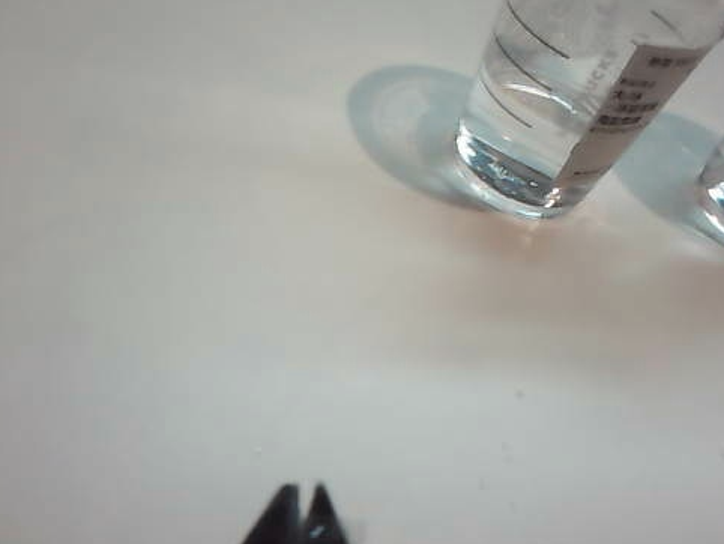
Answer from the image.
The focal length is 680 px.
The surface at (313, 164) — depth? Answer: The photo places the surface at (313, 164) at a depth of 11.0 inches.
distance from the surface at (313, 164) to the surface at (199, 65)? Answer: Straight-line distance, the surface at (313, 164) to the surface at (199, 65): 2.9 inches.
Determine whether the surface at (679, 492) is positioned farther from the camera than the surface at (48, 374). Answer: yes
